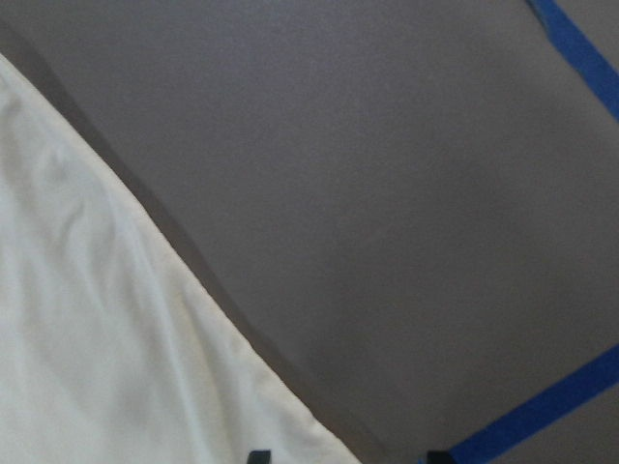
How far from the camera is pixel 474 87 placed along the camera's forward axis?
0.162m

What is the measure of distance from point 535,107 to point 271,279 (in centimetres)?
11.4

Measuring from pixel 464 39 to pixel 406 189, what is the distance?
0.059 metres

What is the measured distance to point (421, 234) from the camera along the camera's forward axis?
16.2 cm

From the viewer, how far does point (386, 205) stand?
0.165 m

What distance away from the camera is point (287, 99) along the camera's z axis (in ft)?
0.575

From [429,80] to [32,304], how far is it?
0.185m

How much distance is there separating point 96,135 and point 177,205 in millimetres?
49

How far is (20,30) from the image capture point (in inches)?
7.94

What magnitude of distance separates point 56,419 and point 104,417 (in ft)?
0.073

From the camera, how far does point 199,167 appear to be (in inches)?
7.10

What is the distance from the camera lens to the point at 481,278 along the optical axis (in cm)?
15.7

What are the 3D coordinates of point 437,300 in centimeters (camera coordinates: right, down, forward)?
(4.5, 2.5, 15.9)

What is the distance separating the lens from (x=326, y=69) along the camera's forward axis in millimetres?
173

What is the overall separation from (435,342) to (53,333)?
0.505ft

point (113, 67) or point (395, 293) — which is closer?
point (395, 293)

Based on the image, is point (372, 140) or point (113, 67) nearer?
point (372, 140)

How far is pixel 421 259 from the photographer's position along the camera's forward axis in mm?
162

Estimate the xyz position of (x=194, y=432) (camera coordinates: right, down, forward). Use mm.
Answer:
(-44, 77, 171)

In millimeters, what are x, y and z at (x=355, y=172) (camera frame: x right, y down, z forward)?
(17, -22, 168)
